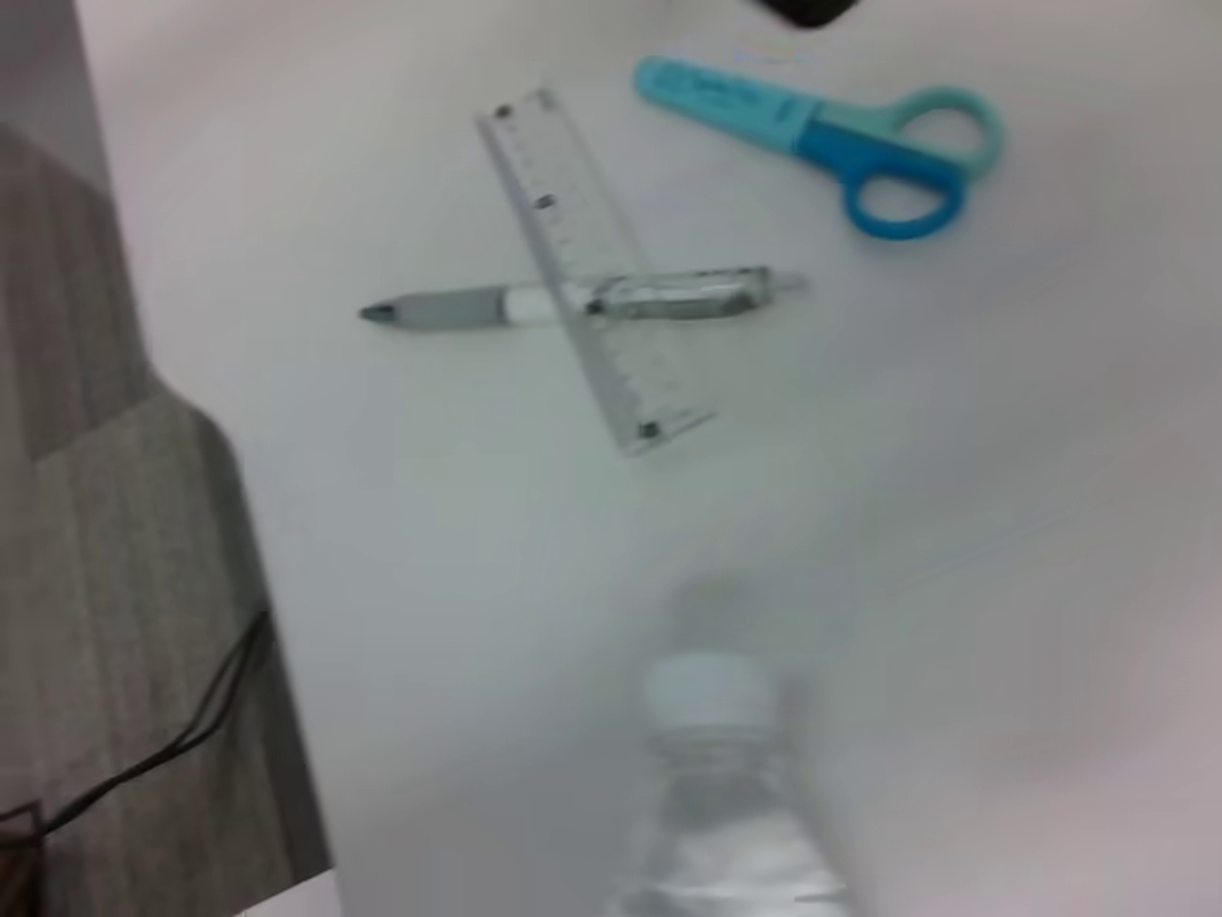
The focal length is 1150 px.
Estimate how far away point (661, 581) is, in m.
0.32
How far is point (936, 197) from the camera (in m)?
0.34
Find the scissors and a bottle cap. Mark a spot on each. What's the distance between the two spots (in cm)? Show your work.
Scissors: at (854, 142), depth ≈ 34.3 cm
Bottle cap: at (694, 688), depth ≈ 30.0 cm
Difference in the image plane ≈ 16.1 cm
Depth difference = 34.3 - 30.0 = 4.3 cm
Distance = √(difference in the image plane² + depth difference²) = √(16.1² + 4.3²) = 16.7 cm
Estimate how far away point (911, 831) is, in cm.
27.3
